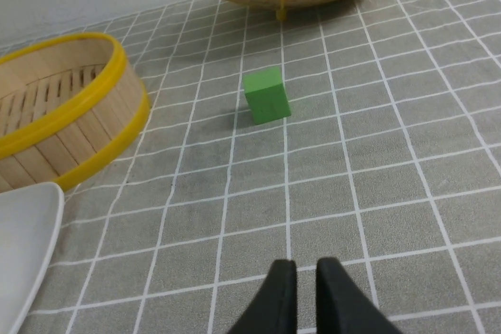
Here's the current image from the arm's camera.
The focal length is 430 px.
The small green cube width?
3.4 cm
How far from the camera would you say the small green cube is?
37.8 cm
